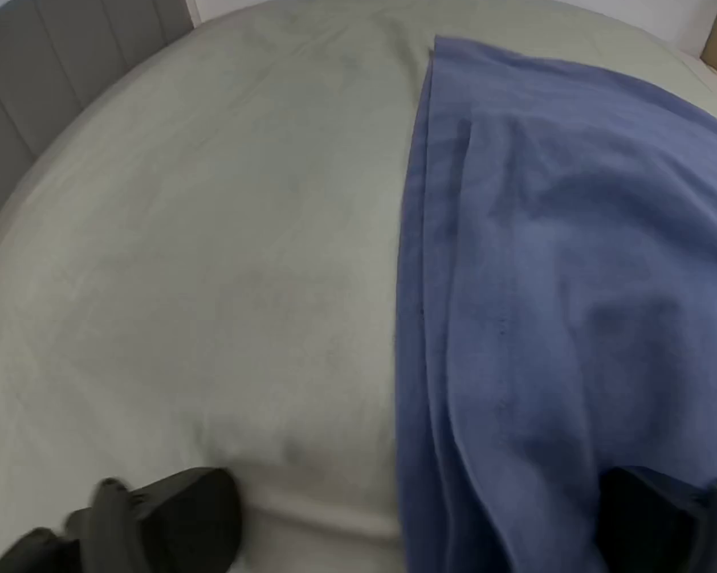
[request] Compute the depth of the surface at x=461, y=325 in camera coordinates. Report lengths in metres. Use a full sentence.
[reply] From where the picture was taken, the surface at x=461, y=325 is about 0.092 metres away.
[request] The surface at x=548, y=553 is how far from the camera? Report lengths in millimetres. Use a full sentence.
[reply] The surface at x=548, y=553 is at a depth of 51 millimetres.
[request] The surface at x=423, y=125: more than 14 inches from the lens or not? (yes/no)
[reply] No
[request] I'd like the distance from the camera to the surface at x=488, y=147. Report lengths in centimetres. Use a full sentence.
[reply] Relative to the camera, the surface at x=488, y=147 sits at a depth of 13.6 centimetres.
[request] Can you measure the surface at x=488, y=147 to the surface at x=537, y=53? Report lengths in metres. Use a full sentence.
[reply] In the real scene, the surface at x=488, y=147 and the surface at x=537, y=53 are separated by 0.196 metres, point to point.
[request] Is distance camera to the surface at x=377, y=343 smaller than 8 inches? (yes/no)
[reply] Yes
